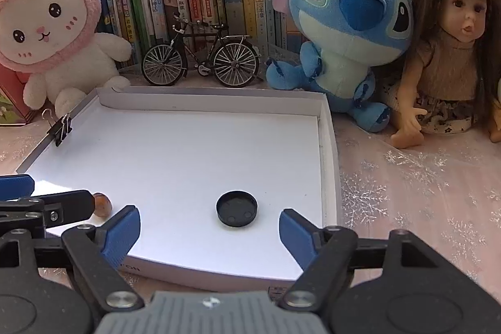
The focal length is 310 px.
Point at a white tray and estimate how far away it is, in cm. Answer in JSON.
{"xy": [165, 151], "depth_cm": 32.4}
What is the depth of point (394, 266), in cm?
6.4
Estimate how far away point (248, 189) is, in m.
0.27
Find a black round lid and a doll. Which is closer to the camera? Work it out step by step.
Black round lid: pixel (235, 207), depth ≈ 25.1 cm
Doll: pixel (445, 92), depth ≈ 28.9 cm
Depths: 25.1 < 28.9
Closer to the camera: black round lid
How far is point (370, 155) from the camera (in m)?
0.28
